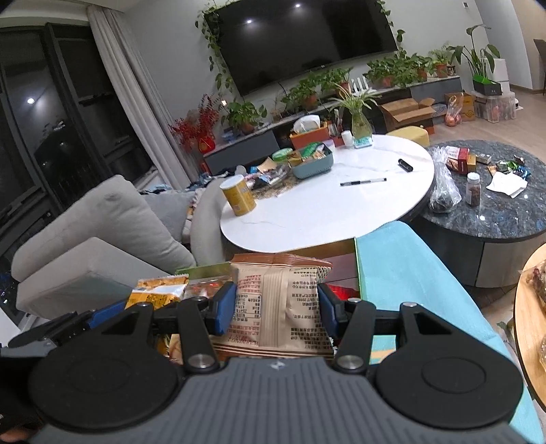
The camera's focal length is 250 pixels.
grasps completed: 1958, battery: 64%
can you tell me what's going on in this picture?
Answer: a black two-fingered gripper is holding a shiny brown and tan packet over an open box, with a cluttered white table, a grey sofa, potted plants and a big dark screen behind it.
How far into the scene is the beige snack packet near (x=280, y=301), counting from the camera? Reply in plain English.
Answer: Measured from the camera, the beige snack packet near (x=280, y=301) is 12.5 centimetres away.
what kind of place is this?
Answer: a living room or lounge area
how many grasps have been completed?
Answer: 1958 grasps
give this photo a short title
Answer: gripper holding a snack packet
